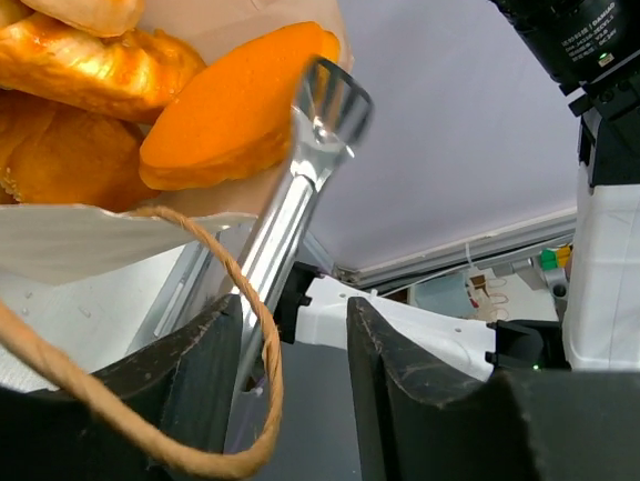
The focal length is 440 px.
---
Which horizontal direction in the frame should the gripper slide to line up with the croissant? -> left
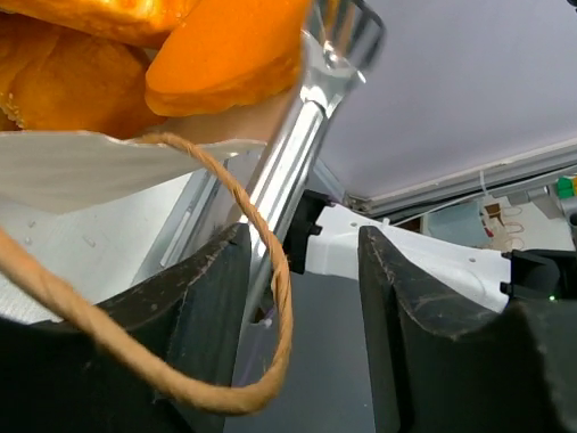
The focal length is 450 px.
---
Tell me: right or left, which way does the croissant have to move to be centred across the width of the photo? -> right
